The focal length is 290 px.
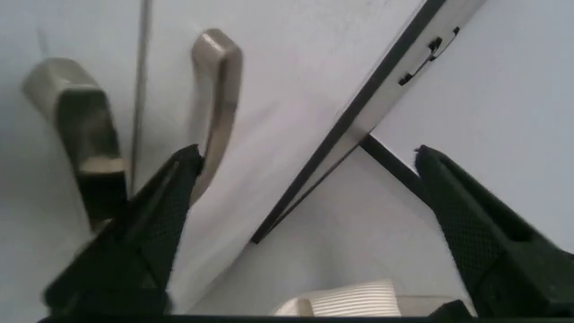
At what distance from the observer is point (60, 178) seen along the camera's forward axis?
107 millimetres

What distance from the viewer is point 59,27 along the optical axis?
76 millimetres
